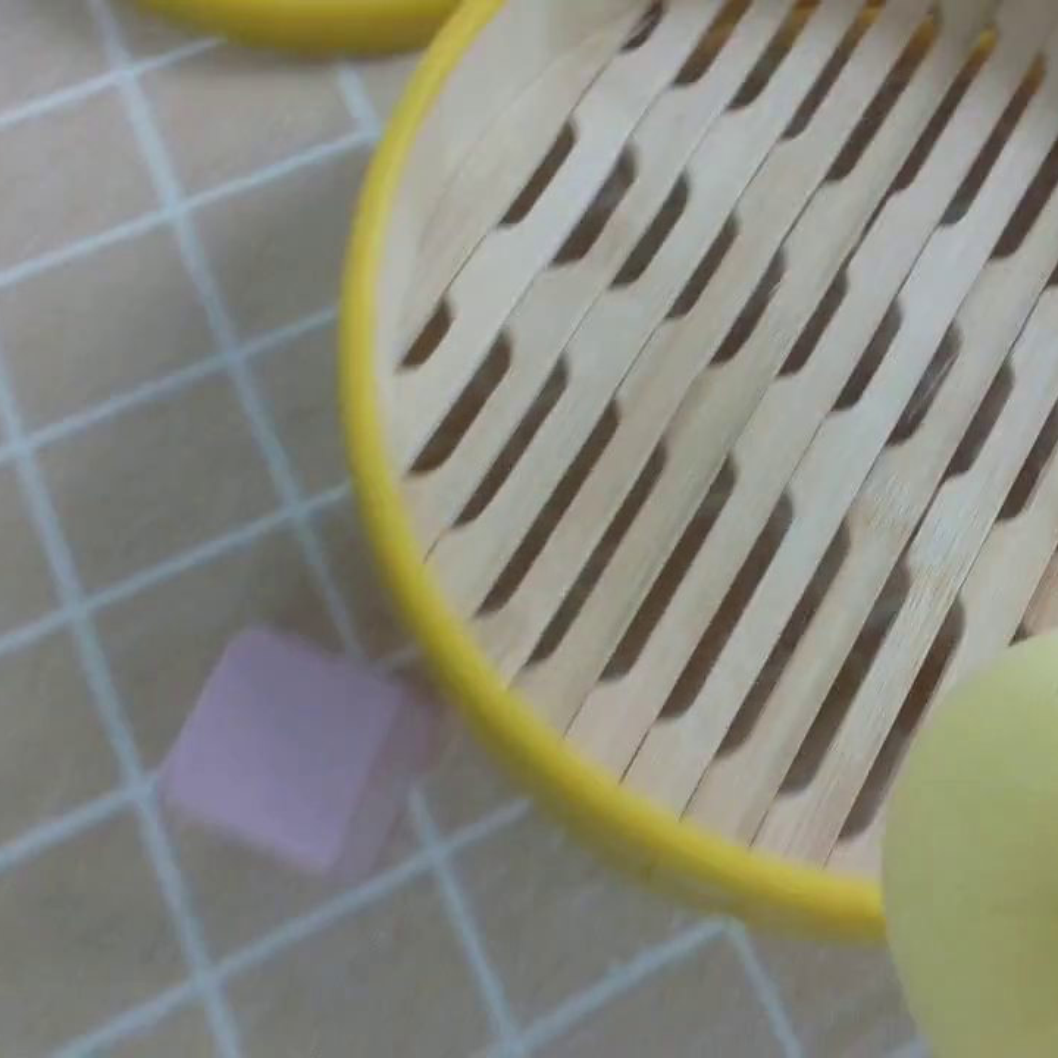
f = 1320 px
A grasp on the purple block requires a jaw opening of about 0.043 m.
